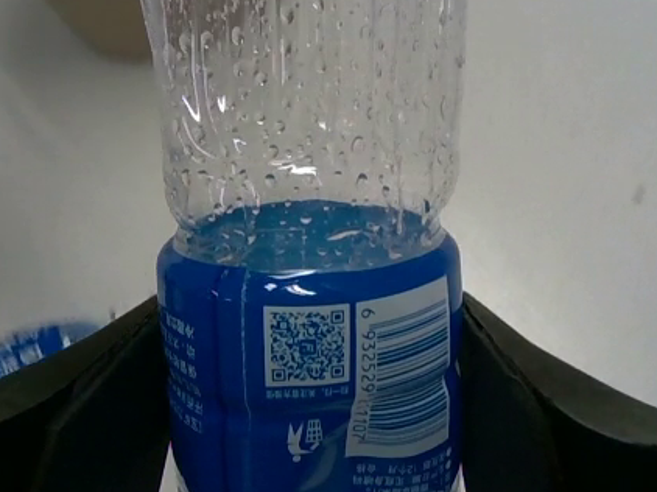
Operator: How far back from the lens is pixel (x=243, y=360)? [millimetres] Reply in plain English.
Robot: Seen from the camera, pixel (x=243, y=360) lies at a depth of 97 millimetres.
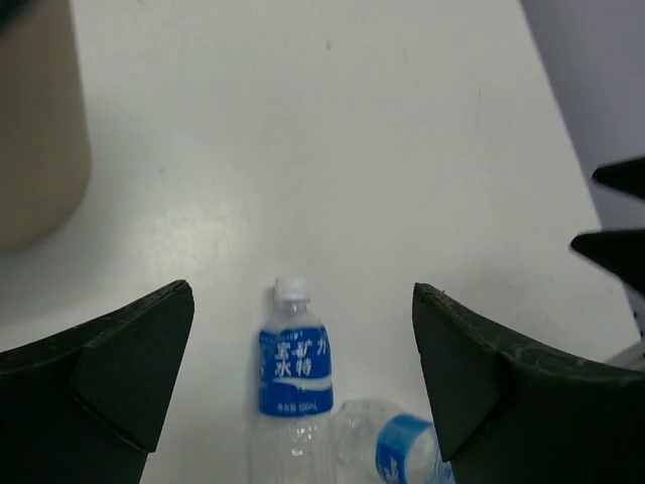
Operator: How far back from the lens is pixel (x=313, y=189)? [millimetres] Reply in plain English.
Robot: Seen from the camera, pixel (x=313, y=189) lies at a depth of 420 millimetres.
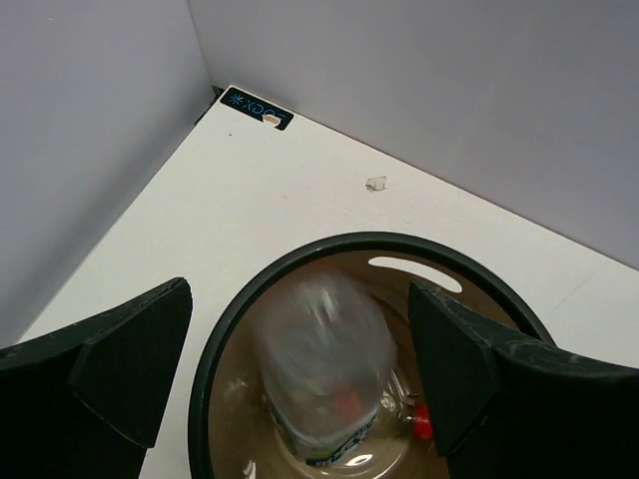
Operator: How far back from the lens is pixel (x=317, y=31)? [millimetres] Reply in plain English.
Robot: Seen from the camera, pixel (x=317, y=31) lies at a depth of 429 millimetres.
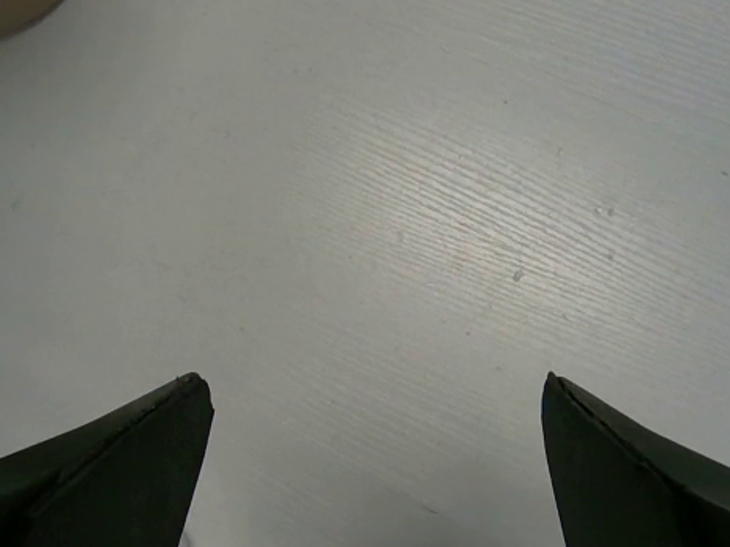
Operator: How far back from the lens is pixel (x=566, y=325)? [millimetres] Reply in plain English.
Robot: Seen from the camera, pixel (x=566, y=325) lies at a depth of 306 millimetres.
